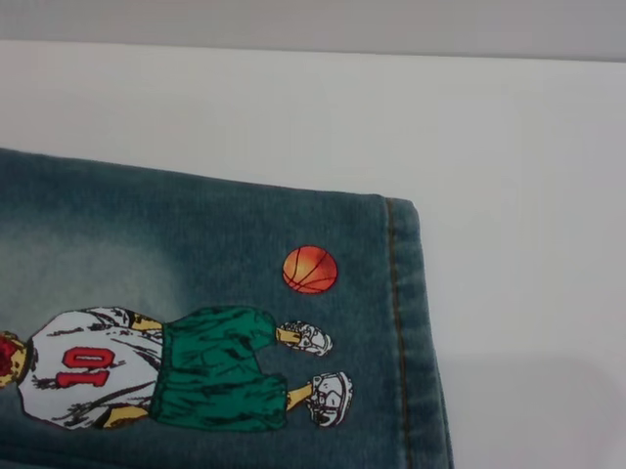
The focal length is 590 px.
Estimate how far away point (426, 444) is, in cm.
24.4
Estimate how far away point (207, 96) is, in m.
0.37
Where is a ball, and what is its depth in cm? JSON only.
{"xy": [309, 270], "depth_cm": 29.1}
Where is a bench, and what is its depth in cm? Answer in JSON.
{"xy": [510, 147], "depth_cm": 35.7}
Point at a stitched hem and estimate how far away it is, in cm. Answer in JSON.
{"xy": [406, 321], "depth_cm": 27.6}
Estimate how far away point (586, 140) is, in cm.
36.3
